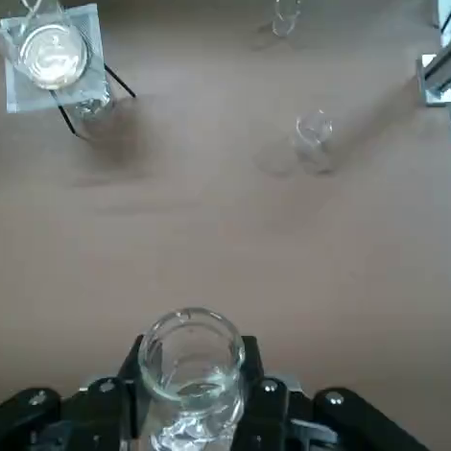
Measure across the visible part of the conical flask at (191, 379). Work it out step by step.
Actual size: about 3.3 cm
Endpoints: (141, 379), (243, 379)
Size in pixels = 243 - 141 = 102 px
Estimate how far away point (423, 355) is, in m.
0.541
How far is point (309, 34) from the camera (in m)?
0.594
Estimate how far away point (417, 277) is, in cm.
55.2
